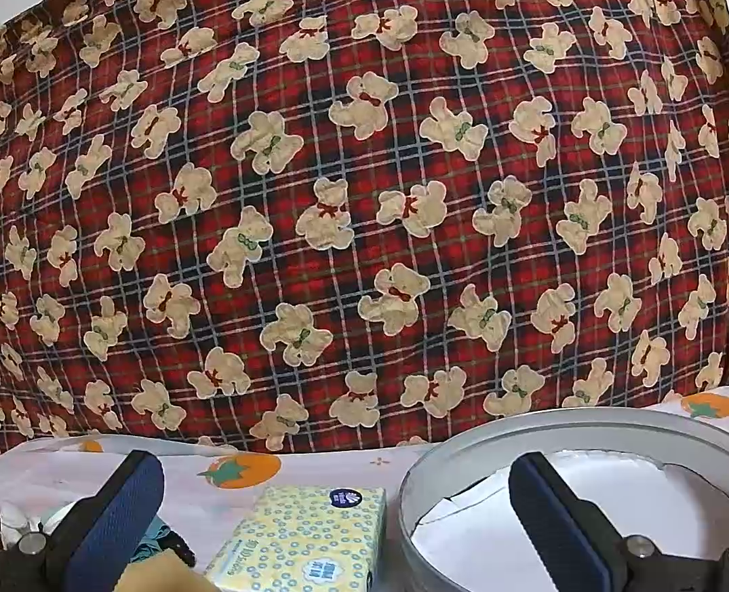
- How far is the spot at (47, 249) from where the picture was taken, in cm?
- Approximately 43.1 centimeters
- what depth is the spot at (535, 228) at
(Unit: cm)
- Approximately 42.5 centimeters
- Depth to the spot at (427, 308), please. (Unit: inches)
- Approximately 16.8 inches
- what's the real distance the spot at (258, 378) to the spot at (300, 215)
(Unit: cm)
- Approximately 18.2 centimeters
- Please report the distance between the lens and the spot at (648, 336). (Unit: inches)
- Approximately 17.5 inches
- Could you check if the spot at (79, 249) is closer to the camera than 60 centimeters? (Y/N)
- Y
